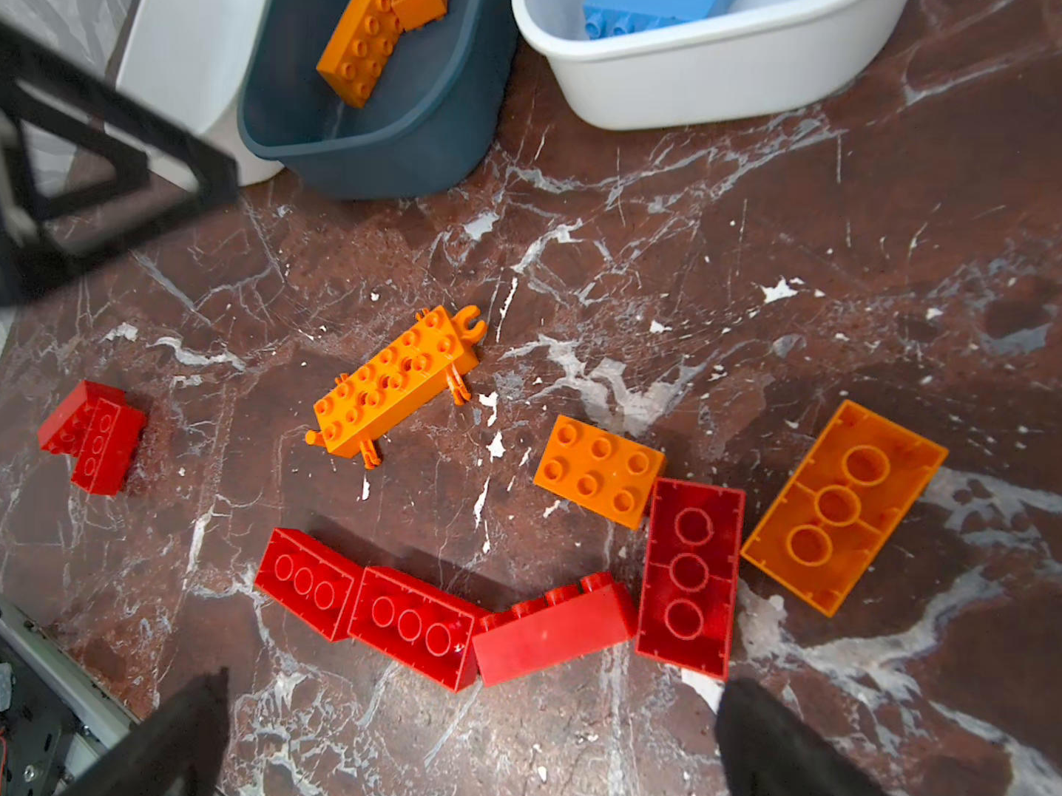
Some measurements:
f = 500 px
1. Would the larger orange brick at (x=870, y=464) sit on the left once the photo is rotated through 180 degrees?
Yes.
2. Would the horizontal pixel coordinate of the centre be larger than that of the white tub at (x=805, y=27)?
No.
